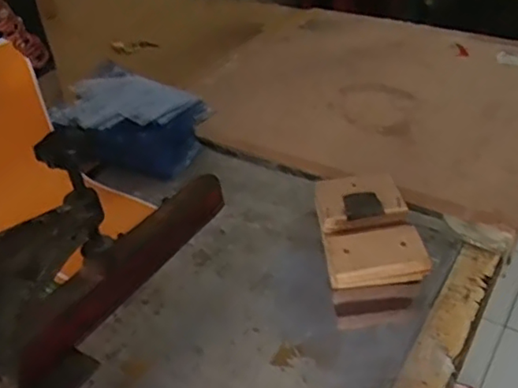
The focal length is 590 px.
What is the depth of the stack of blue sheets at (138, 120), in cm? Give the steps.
Opposite edges: (50, 108), (189, 164)
Physical span ≈ 17.7 cm
Apparent span = √((189 - 50)² + (164 - 108)²) = 150 px
Distance from the camera = focal length · physical span / apparent span = 590 · 17.7 / 150 = 69.6 cm
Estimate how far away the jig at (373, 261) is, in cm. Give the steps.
Opposite edges: (362, 175), (389, 321)
Physical span ≈ 13.1 cm
Apparent span = √((389 - 362)² + (321 - 175)²) = 148 px
Distance from the camera = focal length · physical span / apparent span = 590 · 13.1 / 148 = 52.2 cm
